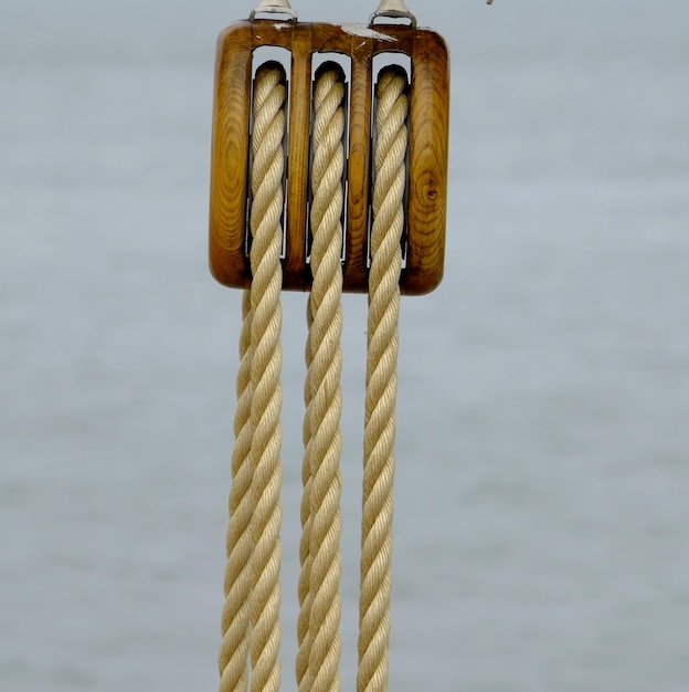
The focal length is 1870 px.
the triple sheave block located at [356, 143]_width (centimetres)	19.3
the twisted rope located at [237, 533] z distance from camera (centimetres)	157.7
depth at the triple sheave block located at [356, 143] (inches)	61.0
